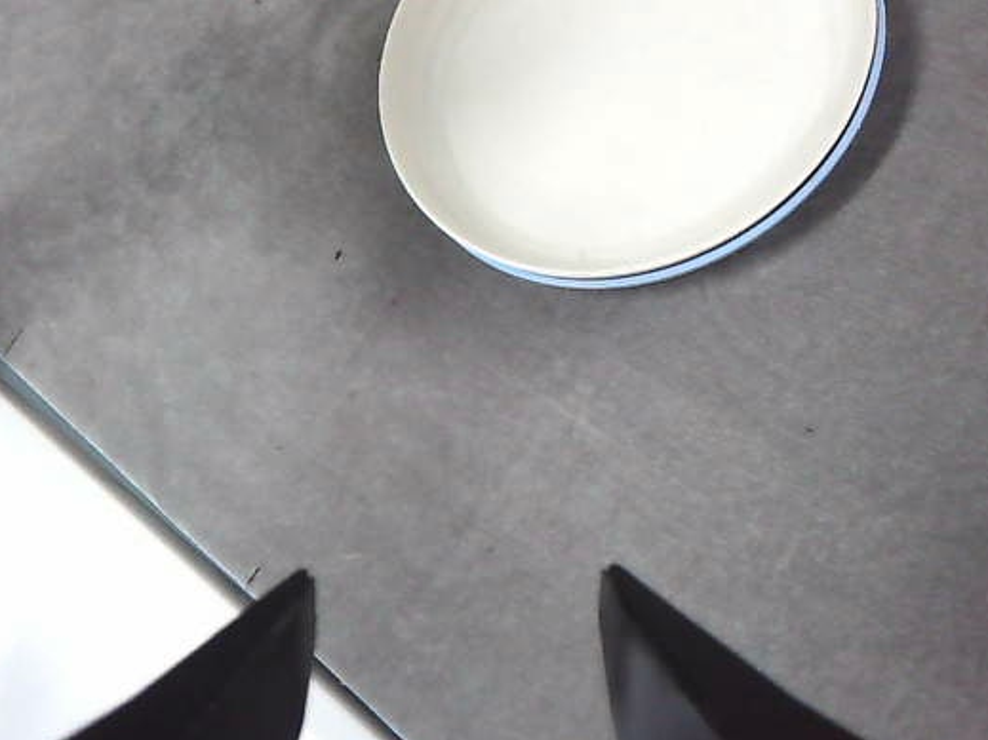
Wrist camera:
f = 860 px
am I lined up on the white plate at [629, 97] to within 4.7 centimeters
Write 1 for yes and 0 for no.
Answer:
0
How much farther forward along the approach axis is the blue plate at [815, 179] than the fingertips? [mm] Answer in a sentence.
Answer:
The along-axis distance from the fingertips to the blue plate at [815, 179] works out to 216 millimeters.
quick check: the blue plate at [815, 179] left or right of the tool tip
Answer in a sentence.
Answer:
Measured against the claw, the blue plate at [815, 179] lies right.
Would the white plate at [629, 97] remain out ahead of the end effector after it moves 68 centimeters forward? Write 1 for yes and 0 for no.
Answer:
0
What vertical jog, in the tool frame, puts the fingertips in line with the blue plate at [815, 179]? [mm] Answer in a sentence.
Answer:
The up/down offset of the blue plate at [815, 179] from the tool axis, in the end effector's frame, is 30 millimeters up.
